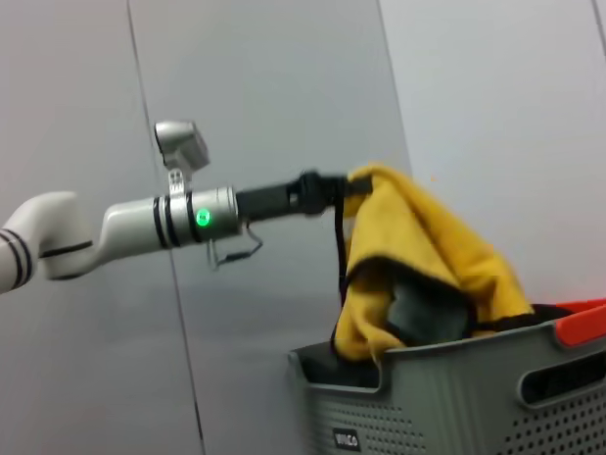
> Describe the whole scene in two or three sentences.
A white robot arm with black bands and a glowing green light reaches in from the left and grips a piece of yellow fabric with dark edging. The fabric hangs over a grey perforated basket that also holds some dark material, with something red at its right side. Behind them is a plain pale grey wall with thin dark seams.
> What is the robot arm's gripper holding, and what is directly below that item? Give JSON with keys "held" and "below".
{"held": "yellow cloth item with dark edging", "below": "grey perforated basket"}
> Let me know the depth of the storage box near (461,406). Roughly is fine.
0.47 metres
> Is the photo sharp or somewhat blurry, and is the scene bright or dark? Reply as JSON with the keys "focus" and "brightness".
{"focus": "somewhat blurry", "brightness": "bright"}
